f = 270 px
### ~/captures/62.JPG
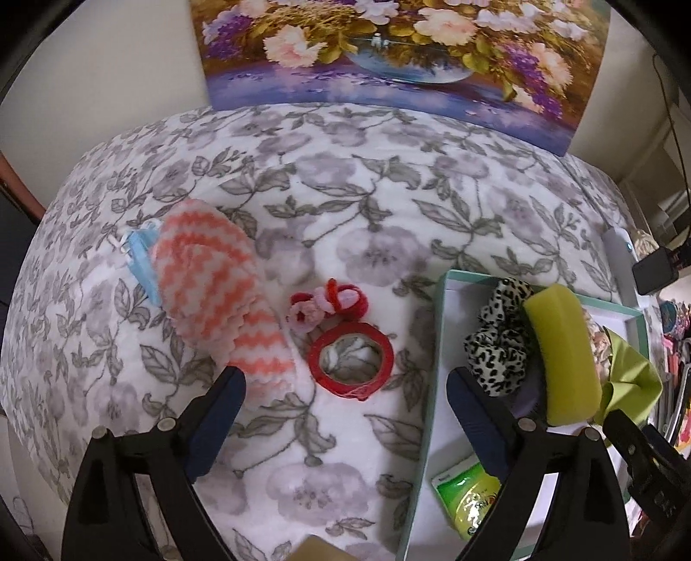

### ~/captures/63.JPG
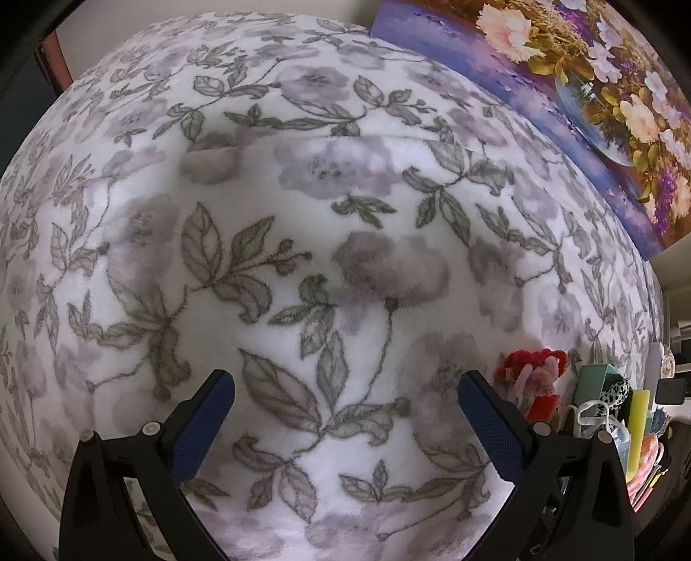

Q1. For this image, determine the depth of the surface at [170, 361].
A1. ~4.7 inches

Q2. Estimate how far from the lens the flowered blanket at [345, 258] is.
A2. ~5.8 inches

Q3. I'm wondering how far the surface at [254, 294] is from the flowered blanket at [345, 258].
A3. ~2.1 inches

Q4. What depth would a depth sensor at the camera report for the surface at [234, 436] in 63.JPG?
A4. ~4.6 inches

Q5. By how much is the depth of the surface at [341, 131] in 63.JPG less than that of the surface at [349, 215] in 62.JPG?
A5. 2.7 inches

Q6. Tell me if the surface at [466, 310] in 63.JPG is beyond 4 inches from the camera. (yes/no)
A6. Yes

